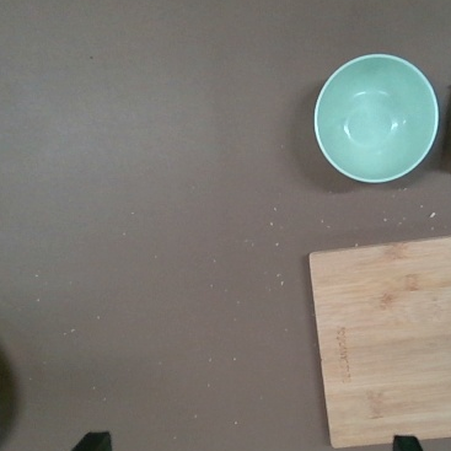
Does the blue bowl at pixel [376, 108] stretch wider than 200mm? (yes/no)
no
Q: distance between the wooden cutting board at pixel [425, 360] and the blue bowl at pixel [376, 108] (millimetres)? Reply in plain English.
The blue bowl at pixel [376, 108] lies at a distance from the wooden cutting board at pixel [425, 360] of about 285mm.
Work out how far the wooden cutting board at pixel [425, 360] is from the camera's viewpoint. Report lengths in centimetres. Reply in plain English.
From the lens, the wooden cutting board at pixel [425, 360] is about 54.7cm away.
